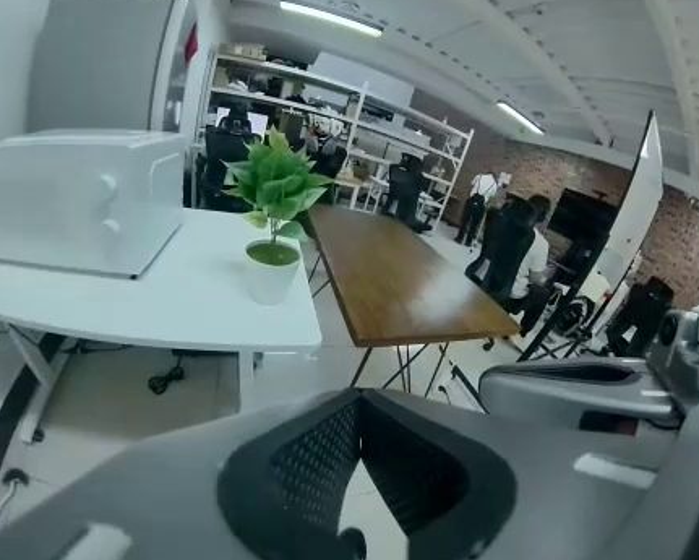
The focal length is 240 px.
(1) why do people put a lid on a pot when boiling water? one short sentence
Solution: it keeps the heat in so the water boils faster.
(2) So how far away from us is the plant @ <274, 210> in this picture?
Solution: Roughly 402mm.
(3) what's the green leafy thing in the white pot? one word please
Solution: plant
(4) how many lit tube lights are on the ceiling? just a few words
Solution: two tube lights
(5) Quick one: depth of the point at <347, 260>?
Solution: Roughly 767mm.
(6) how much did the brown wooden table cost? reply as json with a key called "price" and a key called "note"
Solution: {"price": null, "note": "can't tell the price from a photo"}
